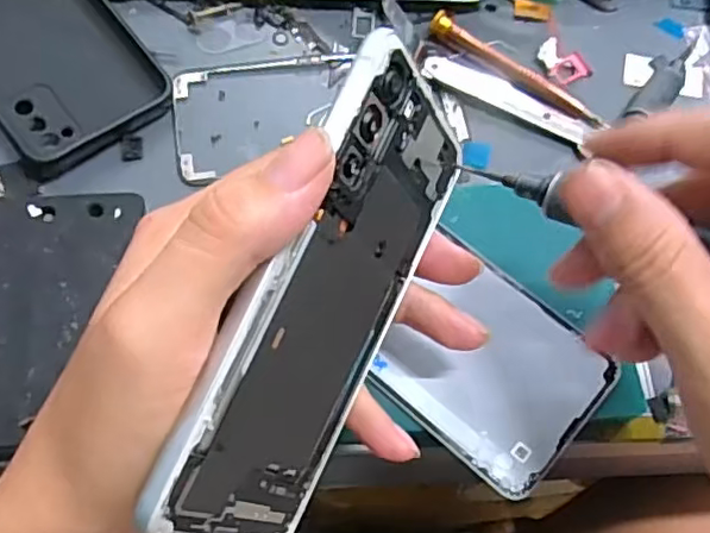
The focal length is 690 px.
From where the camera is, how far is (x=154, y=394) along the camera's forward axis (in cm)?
17.1

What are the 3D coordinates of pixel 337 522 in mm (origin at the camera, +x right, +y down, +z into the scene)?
(-25, 349, 915)

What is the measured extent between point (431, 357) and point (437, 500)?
2.342 ft

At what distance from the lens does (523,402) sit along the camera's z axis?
26.7 cm

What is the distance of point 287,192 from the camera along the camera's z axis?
17.5cm

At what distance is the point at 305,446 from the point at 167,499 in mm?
58

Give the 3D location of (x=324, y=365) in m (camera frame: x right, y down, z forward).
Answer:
(-0.010, 0.032, 0.217)

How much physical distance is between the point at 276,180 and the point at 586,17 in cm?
27.7

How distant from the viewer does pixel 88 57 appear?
33.4 centimetres

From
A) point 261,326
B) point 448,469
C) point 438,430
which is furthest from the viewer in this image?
point 448,469

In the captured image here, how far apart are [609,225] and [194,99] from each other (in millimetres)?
215

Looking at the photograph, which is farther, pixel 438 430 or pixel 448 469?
pixel 448 469

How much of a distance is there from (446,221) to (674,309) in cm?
12.6

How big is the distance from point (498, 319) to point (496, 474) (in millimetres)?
62

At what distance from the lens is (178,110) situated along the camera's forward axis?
0.34 m

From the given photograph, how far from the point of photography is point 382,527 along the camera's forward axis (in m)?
0.92

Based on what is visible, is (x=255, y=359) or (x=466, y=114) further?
(x=466, y=114)

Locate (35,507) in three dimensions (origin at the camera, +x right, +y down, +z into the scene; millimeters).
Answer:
(-93, 70, 191)

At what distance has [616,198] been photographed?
0.662 ft

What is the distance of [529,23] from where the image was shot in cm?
38.3

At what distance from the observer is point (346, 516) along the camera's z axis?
917 millimetres

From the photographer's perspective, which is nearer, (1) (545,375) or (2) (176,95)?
(1) (545,375)

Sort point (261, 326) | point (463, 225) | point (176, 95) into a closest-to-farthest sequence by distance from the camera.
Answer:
1. point (261, 326)
2. point (463, 225)
3. point (176, 95)
